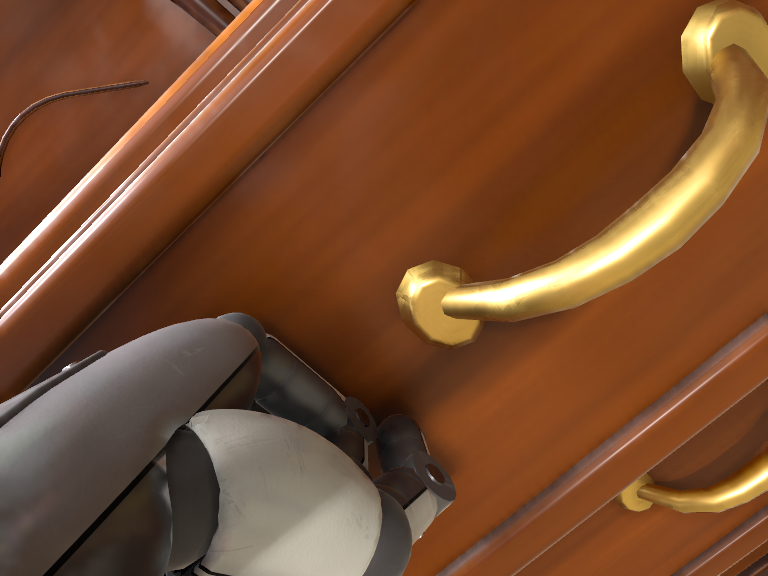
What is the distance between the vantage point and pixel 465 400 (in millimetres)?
147

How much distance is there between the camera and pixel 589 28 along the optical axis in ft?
0.403

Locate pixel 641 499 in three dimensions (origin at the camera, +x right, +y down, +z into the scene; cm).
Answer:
(12.6, 10.3, 25.7)

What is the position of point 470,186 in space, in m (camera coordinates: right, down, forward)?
(0.022, -0.025, 0.131)

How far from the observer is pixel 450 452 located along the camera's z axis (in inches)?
5.95

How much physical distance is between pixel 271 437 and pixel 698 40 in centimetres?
12.8

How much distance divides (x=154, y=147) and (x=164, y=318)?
3.35 inches

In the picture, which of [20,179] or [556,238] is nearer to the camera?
[556,238]

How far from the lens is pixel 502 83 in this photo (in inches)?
4.91

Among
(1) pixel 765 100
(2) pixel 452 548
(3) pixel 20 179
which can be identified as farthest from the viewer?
(3) pixel 20 179

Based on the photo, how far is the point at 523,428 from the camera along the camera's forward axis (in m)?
0.151

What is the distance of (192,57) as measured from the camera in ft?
0.843

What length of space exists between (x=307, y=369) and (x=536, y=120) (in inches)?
3.23

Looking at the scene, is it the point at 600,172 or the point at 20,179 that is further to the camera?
the point at 20,179

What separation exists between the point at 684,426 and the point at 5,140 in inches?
12.39

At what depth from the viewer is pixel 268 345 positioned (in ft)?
0.394

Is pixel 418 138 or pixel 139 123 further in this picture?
pixel 139 123

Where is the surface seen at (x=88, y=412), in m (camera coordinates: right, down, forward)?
(-0.037, 0.016, 0.066)

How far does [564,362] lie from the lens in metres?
0.146

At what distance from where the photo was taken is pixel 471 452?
15.2cm

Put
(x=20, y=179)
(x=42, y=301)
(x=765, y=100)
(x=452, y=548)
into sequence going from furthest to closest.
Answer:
(x=20, y=179), (x=452, y=548), (x=42, y=301), (x=765, y=100)

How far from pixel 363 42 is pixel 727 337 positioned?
126 millimetres

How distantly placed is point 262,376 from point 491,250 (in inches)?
2.56
